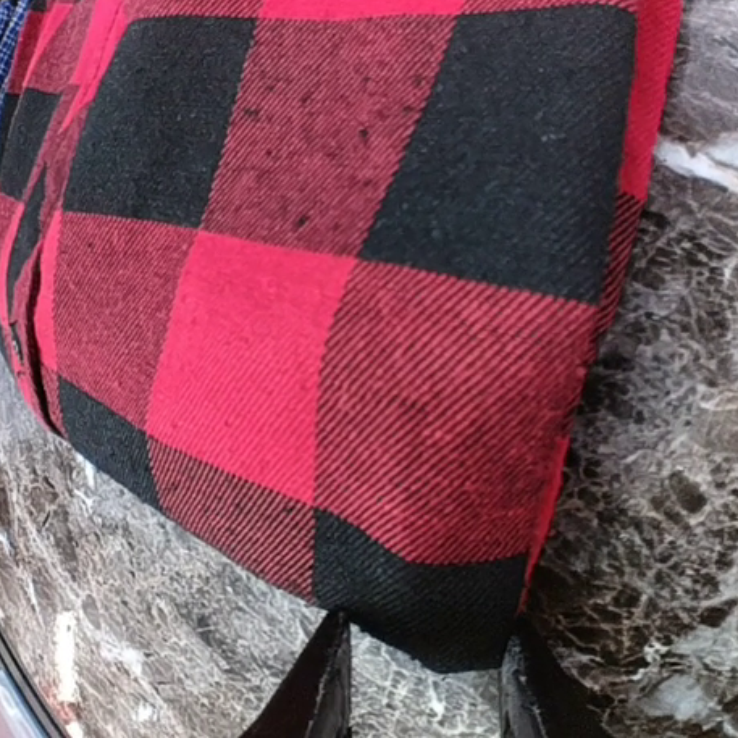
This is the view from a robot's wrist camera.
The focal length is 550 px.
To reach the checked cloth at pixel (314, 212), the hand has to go left.
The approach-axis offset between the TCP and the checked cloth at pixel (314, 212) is 0.019 m.
